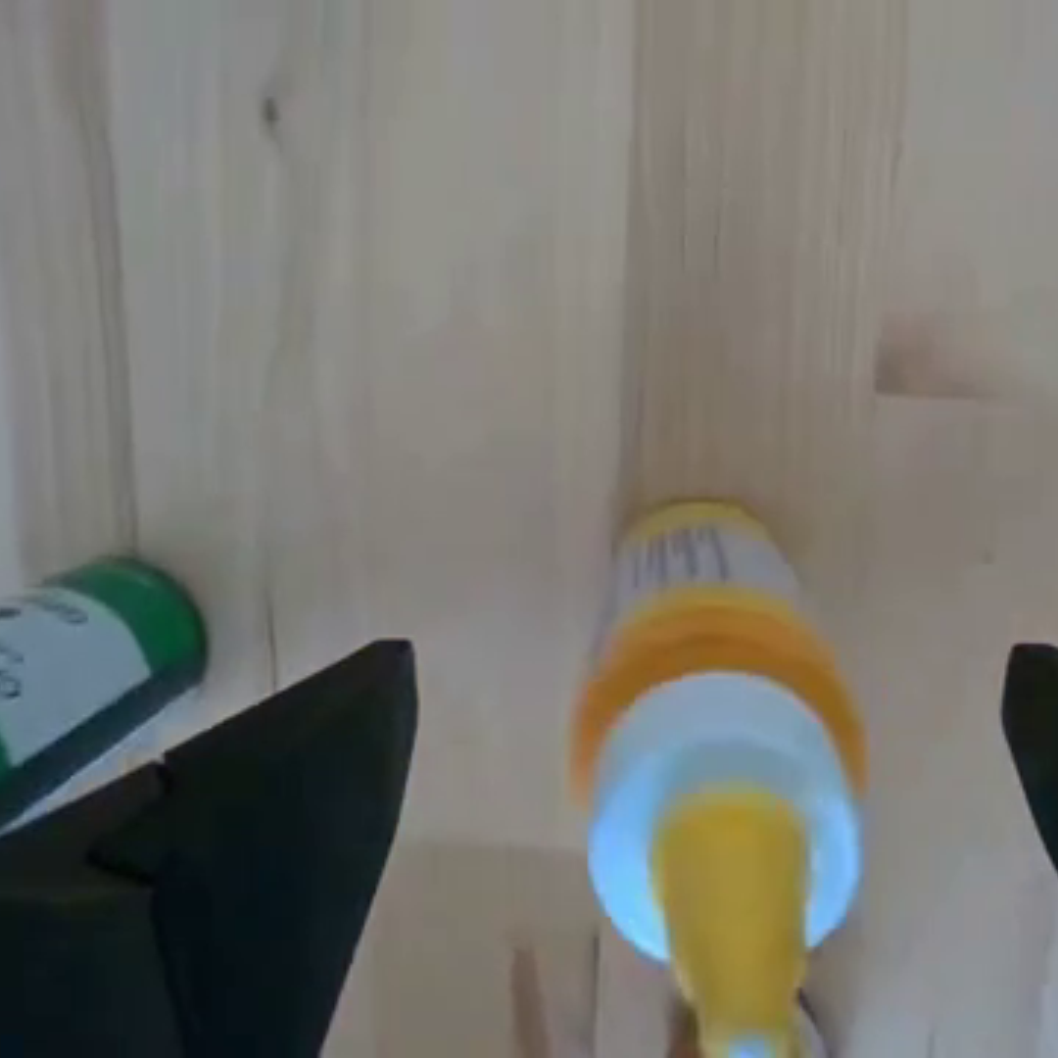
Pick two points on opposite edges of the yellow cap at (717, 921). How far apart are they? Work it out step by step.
True span ≈ 1.2 cm
Edge pixels: (665, 921), (800, 921)
Apparent span = 800 - 665 = 135 px
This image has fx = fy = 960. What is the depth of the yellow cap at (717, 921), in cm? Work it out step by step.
Depth = focal length × true span / apparent span = 960 × 1.2 / 135 = 8.5 cm
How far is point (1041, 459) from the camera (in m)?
0.176
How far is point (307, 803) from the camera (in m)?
0.078
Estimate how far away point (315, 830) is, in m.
0.080
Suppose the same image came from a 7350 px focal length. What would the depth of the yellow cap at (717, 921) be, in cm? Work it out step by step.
Depth = focal length × true span / apparent span = 7350 × 1.2 / 135 = 65.3 cm
